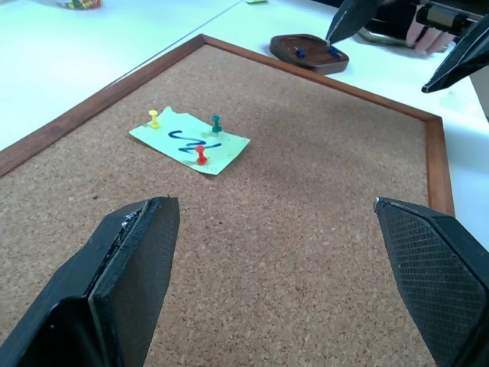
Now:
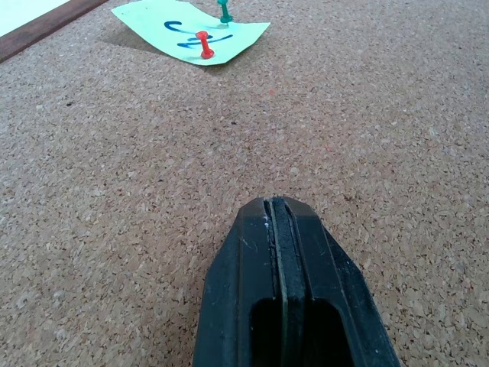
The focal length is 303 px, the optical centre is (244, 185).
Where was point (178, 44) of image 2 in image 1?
[179, 149]
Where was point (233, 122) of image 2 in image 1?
[220, 222]
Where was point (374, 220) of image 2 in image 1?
[314, 306]
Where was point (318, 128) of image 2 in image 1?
[281, 230]
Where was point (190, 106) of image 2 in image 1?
[188, 206]
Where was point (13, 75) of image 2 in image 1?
[48, 167]
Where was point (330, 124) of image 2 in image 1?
[289, 227]
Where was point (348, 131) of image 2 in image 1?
[301, 234]
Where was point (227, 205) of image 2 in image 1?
[215, 290]
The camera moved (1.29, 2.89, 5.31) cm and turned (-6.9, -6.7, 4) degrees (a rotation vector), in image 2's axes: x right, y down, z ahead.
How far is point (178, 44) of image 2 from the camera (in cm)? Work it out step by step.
In image 1: (179, 149)
Lens distortion: small
Without the rotation = (179, 149) rotated by (6.9, 6.7, -4) degrees = (211, 116)
Parallax in y = 116 − 44 = 72 px
Pixels from centre = 116 − 185 = -69 px
Depth = (focal length × move down − pixels from centre × move ahead) ÷ parallax = (303 × 2.89 − (-69) × 5.31) ÷ 72 = (875.67 − (-366.39)) ÷ 72 = 1242.06 ÷ 72 = 17.3 cm
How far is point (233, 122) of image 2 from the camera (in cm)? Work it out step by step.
In image 1: (220, 222)
Lens distortion: small
Without the rotation = (220, 222) rotated by (6.9, 6.7, -4) degrees = (257, 186)
Parallax in y = 186 − 122 = 64 px
Pixels from centre = 186 − 185 = 1 px
Depth = (focal length × move down − pixels from centre × move ahead) ÷ parallax = (303 × 2.89 − 1 × 5.31) ÷ 64 = (875.67 − 5.31) ÷ 64 = 870.36 ÷ 64 = 13.6 cm
